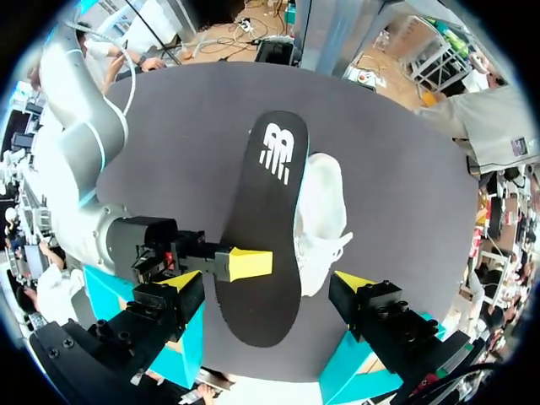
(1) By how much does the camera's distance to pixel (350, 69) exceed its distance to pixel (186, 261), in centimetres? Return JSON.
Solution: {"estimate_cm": 56.9}
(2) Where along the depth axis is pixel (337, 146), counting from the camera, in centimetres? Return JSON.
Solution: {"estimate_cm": 37.5}
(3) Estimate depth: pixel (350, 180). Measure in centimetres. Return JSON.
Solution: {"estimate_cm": 37.7}
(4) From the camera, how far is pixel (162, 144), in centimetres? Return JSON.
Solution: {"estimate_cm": 39.3}
